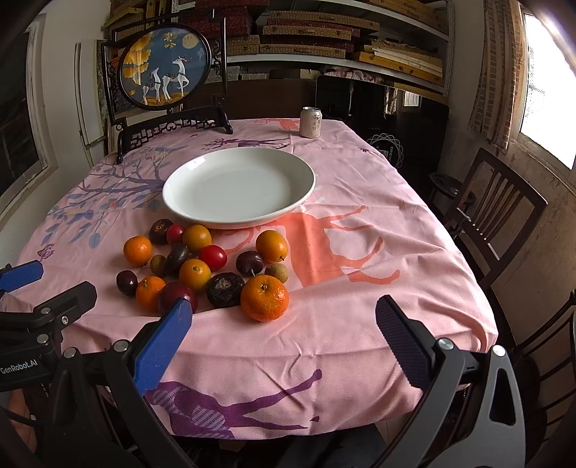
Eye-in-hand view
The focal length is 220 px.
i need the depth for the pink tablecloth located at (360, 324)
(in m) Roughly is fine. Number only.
0.19

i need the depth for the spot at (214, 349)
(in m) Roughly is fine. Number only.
0.17

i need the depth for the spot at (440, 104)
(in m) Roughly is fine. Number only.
1.03

